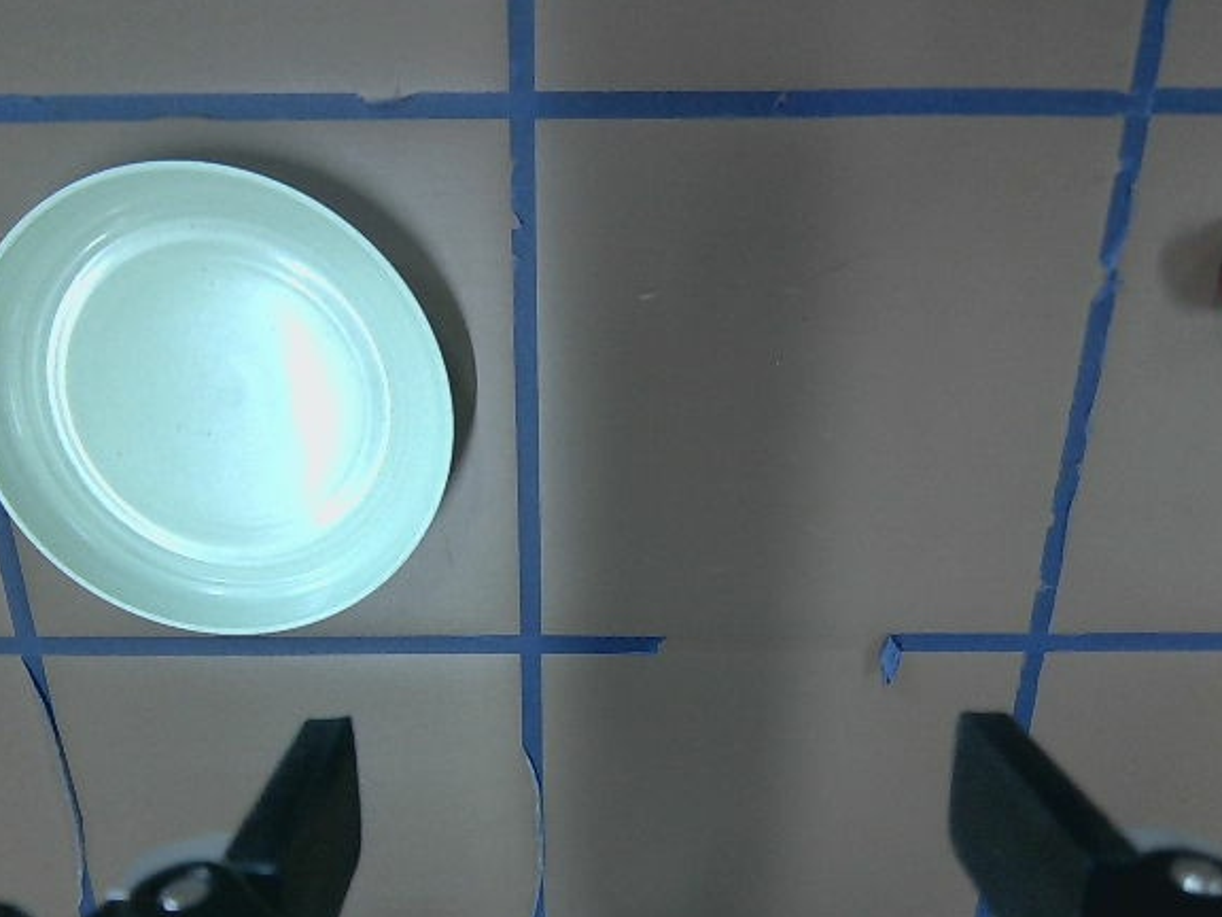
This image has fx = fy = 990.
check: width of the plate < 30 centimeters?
Yes
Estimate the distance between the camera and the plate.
Approx. 41.7 centimeters
